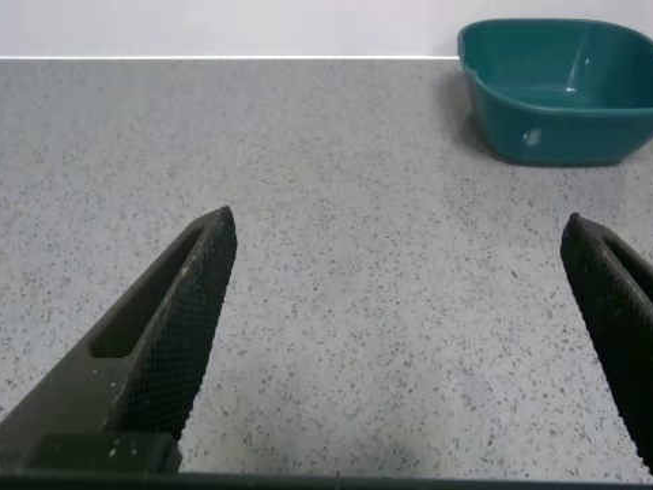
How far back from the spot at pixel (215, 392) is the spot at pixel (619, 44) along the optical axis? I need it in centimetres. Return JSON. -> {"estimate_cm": 17.9}
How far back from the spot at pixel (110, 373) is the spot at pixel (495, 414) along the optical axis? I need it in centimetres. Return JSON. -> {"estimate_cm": 18.6}
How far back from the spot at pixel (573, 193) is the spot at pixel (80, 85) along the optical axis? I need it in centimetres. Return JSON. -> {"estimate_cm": 18.8}
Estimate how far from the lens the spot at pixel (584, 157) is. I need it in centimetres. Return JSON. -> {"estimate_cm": 40.8}
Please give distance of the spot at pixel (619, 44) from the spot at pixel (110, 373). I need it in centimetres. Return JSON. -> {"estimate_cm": 58.4}
